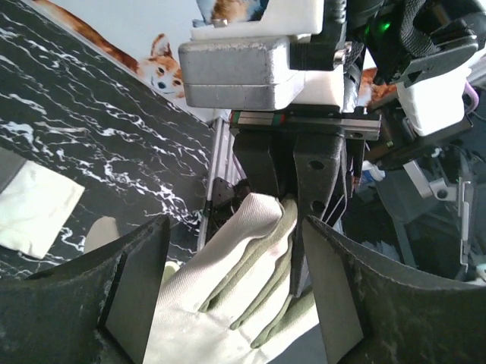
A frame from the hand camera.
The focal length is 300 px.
What is the position of the glove relative to the gripper's fingertip point, as x, y, z in millimeters with camera axes x right, y down, z forward? -> (-5, 55, 25)
